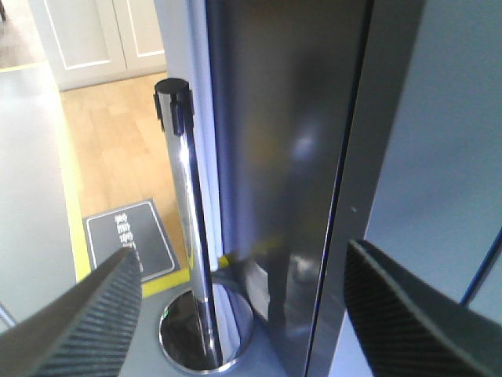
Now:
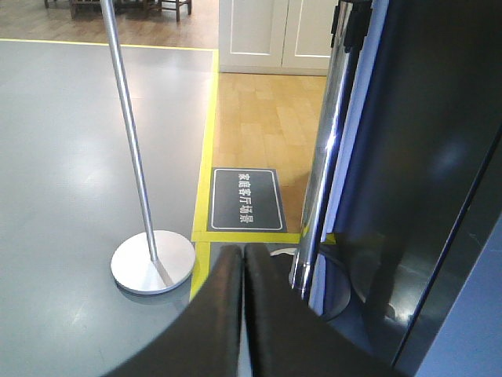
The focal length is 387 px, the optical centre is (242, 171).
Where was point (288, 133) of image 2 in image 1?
[154, 150]
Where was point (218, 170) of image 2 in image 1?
[90, 220]
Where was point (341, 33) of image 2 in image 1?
[168, 120]
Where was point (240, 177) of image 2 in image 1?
[116, 220]
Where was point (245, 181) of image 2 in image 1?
[123, 223]
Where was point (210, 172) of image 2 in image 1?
[82, 226]
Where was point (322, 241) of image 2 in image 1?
[215, 268]
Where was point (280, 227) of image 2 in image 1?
[172, 266]
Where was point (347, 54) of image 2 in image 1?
[181, 137]
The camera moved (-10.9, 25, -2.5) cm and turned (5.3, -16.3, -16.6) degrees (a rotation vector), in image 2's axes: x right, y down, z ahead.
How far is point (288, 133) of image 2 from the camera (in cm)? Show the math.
Match in image 1: (154, 150)
Lens distortion: small
Corrected for the turn = (154, 150) rotated by (-5.3, 16.3, 16.6) degrees = (269, 178)
Shift in y = 178 − 133 = 45 px
Pixels from centre = 178 − 171 = 7 px
Depth = (focal length × move down − pixels from centre × move ahead) / shift = (387 × 25 − 7 × (-2.5)) / 45 = (9675 − (-17.5)) / 45 = 9692.5 / 45 = 215.4 cm
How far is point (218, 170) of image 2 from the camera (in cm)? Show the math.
Match in image 1: (90, 220)
Lens distortion: small
Corrected for the turn = (90, 220) rotated by (-5.3, 16.3, 16.6) degrees = (193, 224)
Shift in y = 224 − 170 = 54 px
Pixels from centre = 224 − 171 = 53 px
Depth = (focal length × move down − pixels from centre × move ahead) / shift = (387 × 25 − 53 × (-2.5)) / 54 = (9675 − (-132.5)) / 54 = 9807.5 / 54 = 181.6 cm
